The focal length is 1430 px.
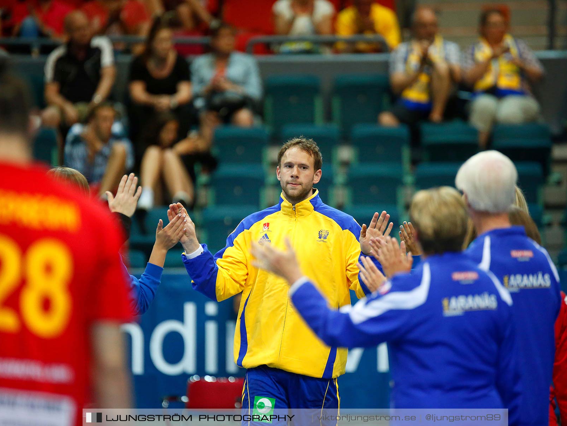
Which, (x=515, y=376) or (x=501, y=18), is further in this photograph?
(x=501, y=18)

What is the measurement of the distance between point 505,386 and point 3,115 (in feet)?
9.47

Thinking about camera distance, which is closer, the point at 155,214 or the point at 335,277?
the point at 335,277

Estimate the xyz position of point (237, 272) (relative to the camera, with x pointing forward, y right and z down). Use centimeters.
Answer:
(897, -29, 37)

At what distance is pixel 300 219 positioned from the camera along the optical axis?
9.30 metres

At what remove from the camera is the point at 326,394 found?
8889mm

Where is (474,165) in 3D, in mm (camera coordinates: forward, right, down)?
(6618, 884, -219)

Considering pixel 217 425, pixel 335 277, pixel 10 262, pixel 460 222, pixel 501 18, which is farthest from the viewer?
pixel 501 18

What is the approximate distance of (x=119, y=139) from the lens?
59.2 feet

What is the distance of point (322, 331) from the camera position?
20.0 feet

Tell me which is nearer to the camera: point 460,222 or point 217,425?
point 460,222

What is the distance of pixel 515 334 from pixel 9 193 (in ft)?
9.44

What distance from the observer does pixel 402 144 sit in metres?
18.9

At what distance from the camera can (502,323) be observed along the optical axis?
6118 mm

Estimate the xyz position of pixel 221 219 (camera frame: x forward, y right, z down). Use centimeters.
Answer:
(1635, -71, 7)

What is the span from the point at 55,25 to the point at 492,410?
18099mm

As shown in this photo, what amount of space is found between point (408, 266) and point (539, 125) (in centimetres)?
1263

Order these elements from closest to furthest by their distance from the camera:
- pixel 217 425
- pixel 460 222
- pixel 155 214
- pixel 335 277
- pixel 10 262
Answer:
pixel 10 262, pixel 460 222, pixel 335 277, pixel 217 425, pixel 155 214

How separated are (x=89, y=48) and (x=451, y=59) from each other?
5.05 m

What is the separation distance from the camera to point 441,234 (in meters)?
6.12

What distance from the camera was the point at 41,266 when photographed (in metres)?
4.30

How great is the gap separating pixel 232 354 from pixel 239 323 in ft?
15.1

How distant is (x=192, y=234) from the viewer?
28.2ft
